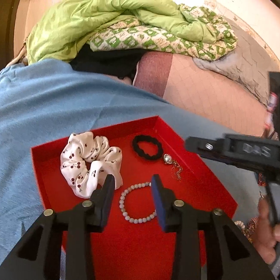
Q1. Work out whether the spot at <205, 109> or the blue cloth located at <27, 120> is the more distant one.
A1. The spot at <205, 109>, by depth.

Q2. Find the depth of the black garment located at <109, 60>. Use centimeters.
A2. Estimated at 39.4 cm.

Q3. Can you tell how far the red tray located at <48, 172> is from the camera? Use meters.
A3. About 0.144 m from the camera.

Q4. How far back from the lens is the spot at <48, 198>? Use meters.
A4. It's about 0.122 m away.

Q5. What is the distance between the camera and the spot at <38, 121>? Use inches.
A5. About 7.4 in from the camera.

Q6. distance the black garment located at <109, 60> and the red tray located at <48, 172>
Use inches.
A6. approx 16.1 in

